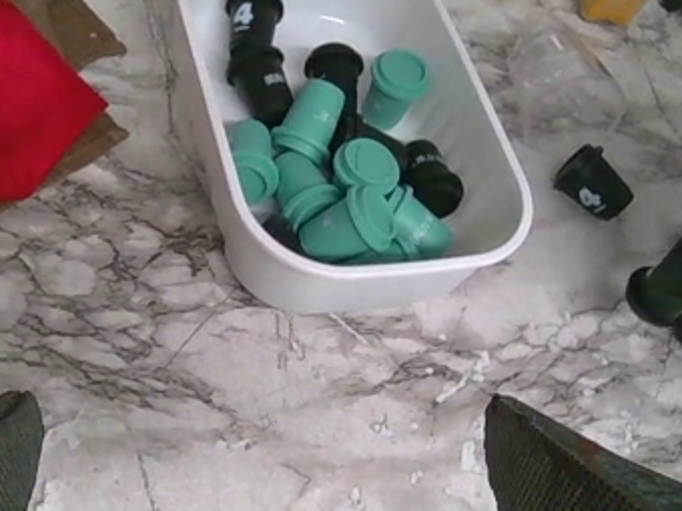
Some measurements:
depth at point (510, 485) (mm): 136
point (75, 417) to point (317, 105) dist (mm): 214
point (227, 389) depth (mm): 379
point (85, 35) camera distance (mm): 467
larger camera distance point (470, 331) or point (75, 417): point (470, 331)
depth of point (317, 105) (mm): 444
